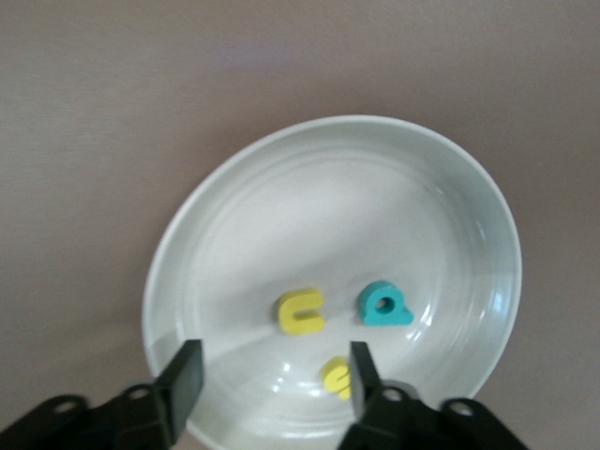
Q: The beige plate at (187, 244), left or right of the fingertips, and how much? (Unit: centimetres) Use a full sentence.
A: With respect to the gripper tips, the lateral displacement of the beige plate at (187, 244) is 4.3 centimetres to the left.
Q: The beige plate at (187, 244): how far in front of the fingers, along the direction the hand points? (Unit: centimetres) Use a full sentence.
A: Looking down the gripper's axis, the fingertips are behind the beige plate at (187, 244) by 1.5 centimetres.
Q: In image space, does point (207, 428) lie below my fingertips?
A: Yes.
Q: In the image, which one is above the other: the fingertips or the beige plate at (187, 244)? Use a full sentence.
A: In the image, the beige plate at (187, 244) is above the fingertips.
